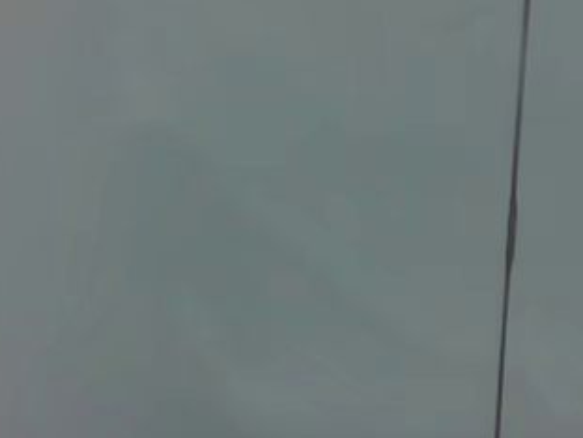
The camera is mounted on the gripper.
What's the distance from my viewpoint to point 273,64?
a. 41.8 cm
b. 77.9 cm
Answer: b. 77.9 cm
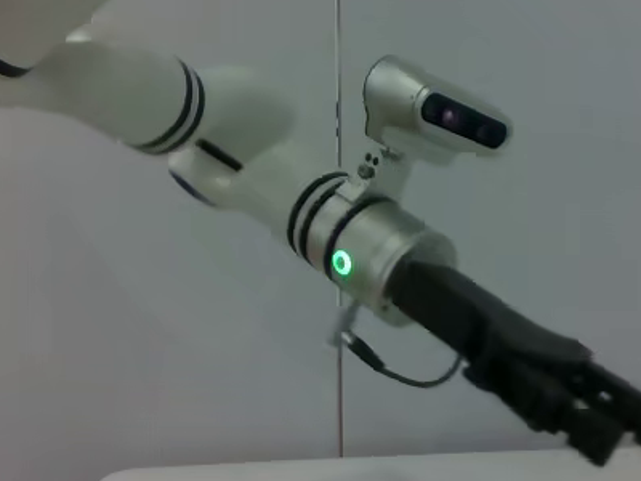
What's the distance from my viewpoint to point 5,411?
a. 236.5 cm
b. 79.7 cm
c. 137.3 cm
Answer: b. 79.7 cm
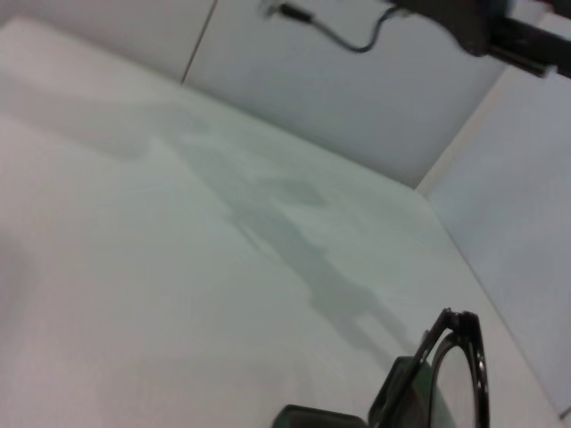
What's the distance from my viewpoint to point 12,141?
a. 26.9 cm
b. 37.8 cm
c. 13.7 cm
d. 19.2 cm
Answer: b. 37.8 cm
